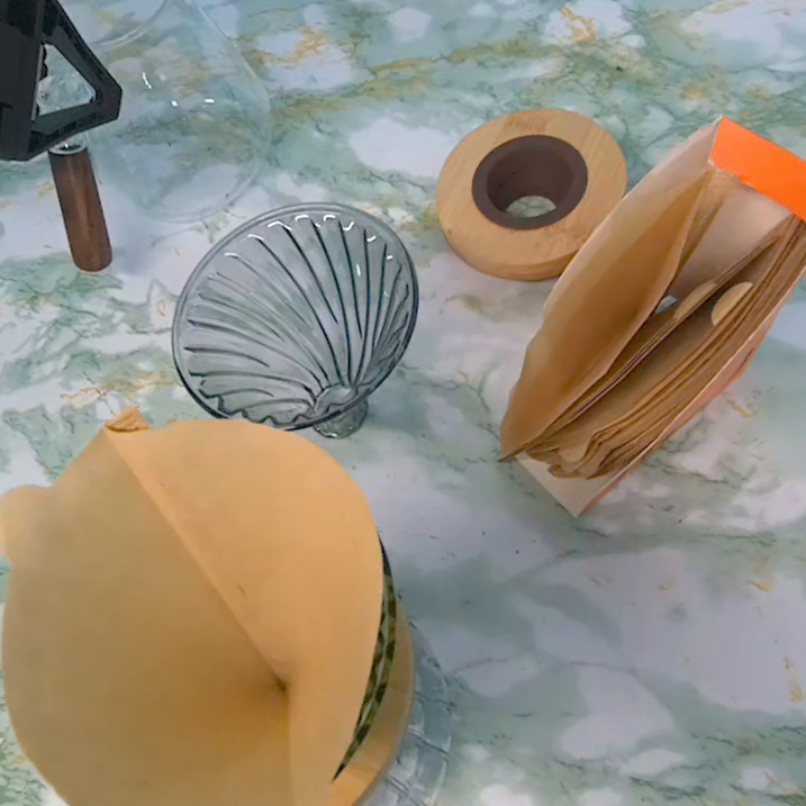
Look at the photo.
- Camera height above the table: 33.4 cm
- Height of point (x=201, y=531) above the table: 15.1 cm
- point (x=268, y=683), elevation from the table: 10.2 cm
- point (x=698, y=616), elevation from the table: 0.0 cm
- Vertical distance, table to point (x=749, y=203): 10.0 cm
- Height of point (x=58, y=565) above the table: 17.5 cm
